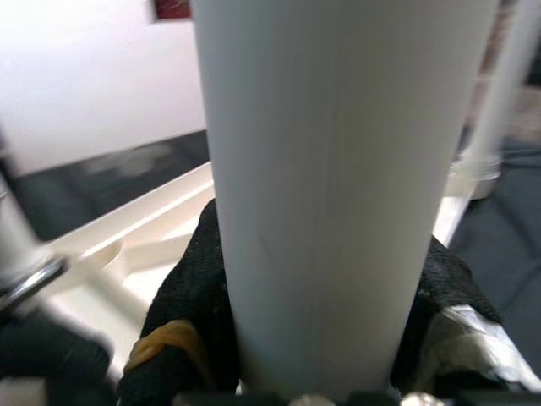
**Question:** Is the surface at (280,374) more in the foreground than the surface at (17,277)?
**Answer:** yes

